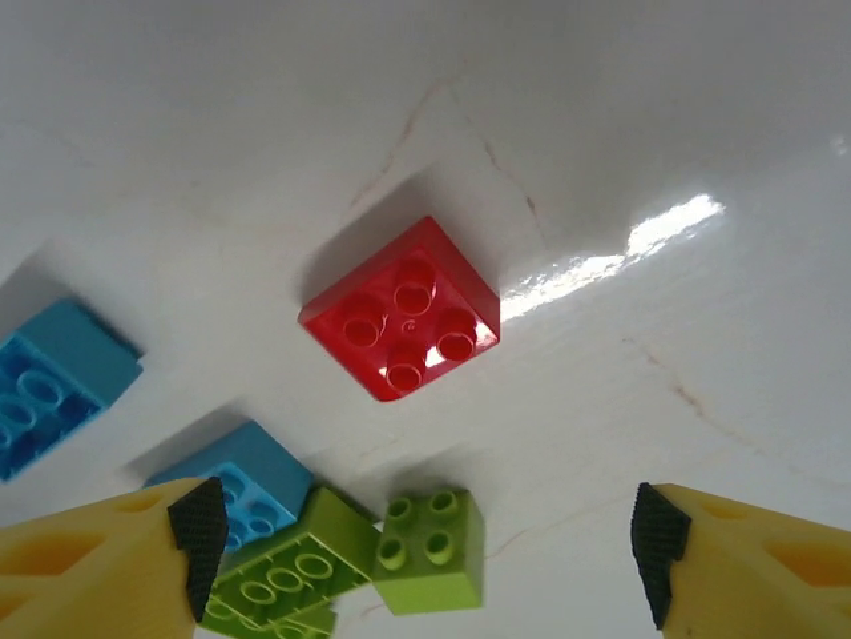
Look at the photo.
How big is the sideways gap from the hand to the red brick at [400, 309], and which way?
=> 0.3in to the left
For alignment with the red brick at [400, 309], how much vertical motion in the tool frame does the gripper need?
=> 0.8in up
